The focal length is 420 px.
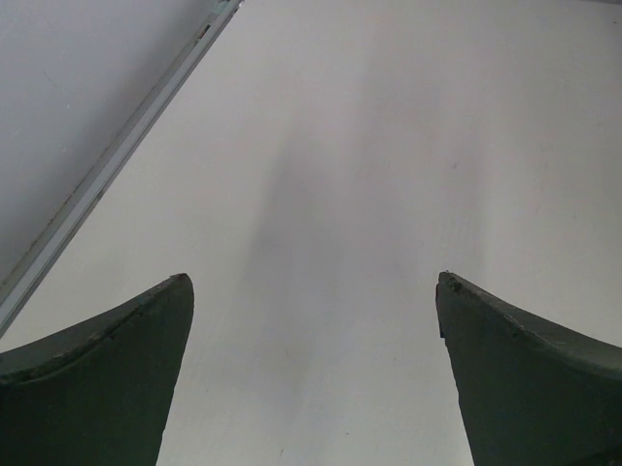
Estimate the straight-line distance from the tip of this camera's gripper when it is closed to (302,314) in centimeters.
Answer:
10.5

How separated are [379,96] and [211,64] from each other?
16.7cm

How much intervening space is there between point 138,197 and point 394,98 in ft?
0.726

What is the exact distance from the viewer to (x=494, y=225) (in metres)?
0.275

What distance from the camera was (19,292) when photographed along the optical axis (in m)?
0.300

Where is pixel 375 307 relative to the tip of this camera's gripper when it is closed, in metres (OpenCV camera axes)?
(0.038, 0.026, 0.099)

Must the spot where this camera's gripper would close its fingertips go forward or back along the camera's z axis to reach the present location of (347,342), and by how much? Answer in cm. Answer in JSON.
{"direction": "forward", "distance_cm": 8.8}

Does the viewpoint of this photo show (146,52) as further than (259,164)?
Yes

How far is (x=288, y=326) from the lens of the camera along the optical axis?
9.69 inches

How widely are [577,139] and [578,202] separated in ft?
0.206

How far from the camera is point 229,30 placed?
1.421ft

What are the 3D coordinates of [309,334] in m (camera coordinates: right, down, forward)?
(-0.001, 0.059, 0.242)

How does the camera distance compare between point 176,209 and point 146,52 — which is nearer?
point 176,209

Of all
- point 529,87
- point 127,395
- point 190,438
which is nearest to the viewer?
point 127,395

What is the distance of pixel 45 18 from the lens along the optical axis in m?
0.320

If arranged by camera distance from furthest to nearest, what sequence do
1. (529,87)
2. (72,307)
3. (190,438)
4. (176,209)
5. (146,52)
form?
(146,52), (529,87), (176,209), (72,307), (190,438)

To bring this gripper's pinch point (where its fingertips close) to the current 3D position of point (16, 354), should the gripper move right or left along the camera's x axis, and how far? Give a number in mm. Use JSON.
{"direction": "left", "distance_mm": 57}

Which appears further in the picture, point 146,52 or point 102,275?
point 146,52

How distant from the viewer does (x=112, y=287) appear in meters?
0.271

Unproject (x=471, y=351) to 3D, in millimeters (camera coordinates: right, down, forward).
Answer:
(45, 33, 115)

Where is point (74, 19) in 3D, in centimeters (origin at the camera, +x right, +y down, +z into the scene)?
(-19.5, -17.6, 34.4)

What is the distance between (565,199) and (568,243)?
0.036 m

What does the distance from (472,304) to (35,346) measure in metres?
0.105

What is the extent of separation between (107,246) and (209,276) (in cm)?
8.1

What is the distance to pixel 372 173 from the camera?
0.308m

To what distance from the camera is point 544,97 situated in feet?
1.112

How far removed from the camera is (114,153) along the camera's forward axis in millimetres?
374
